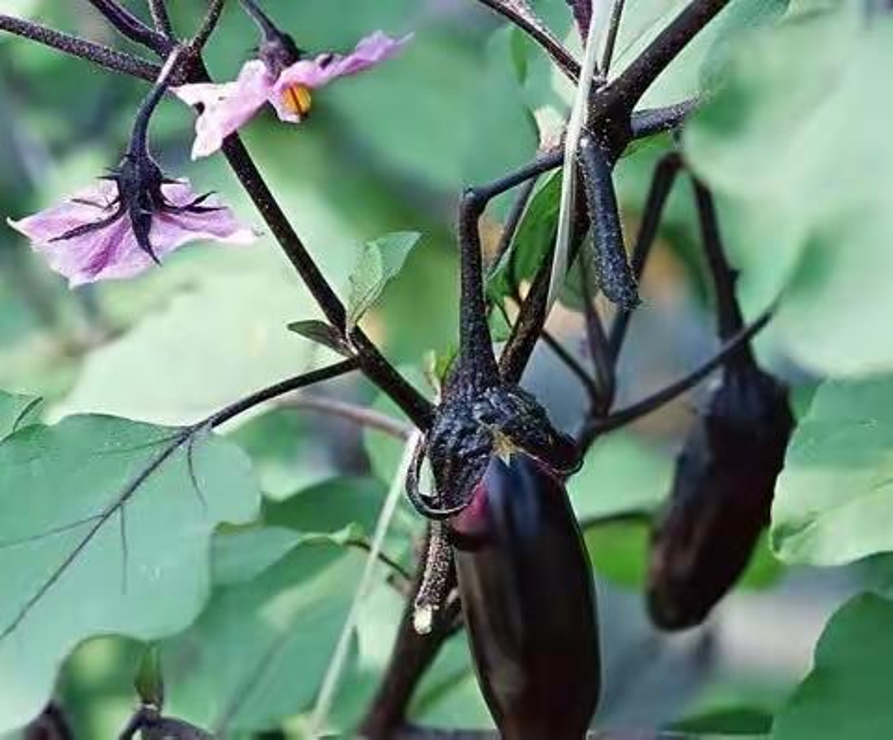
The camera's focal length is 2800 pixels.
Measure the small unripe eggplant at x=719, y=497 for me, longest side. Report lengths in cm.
7.0 cm.
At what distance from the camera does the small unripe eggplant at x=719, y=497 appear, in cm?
71.1 cm.
